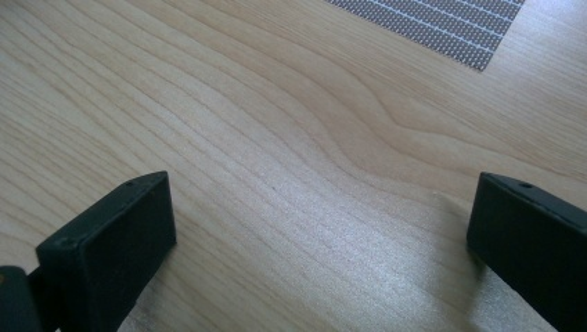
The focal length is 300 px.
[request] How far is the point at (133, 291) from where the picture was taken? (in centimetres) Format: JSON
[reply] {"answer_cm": 6.5}
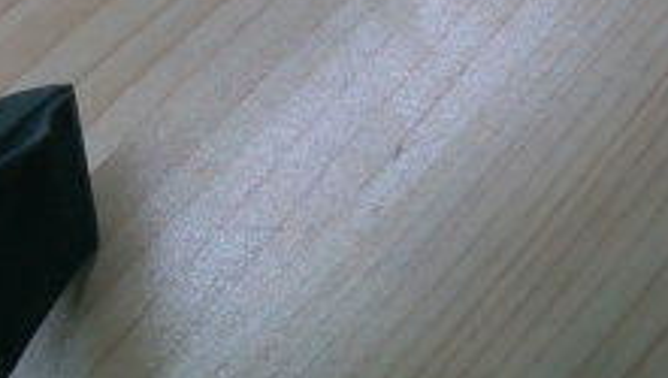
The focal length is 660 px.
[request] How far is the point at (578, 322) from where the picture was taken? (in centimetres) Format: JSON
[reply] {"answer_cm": 9.3}
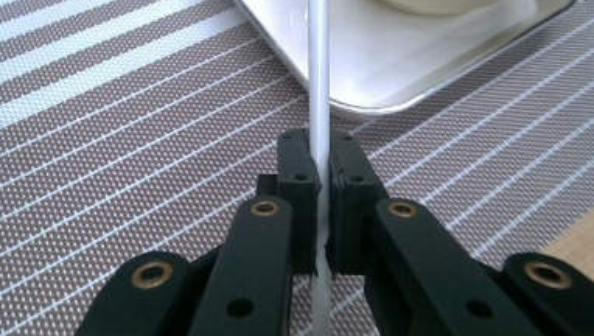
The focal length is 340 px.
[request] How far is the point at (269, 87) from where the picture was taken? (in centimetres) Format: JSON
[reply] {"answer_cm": 14.6}
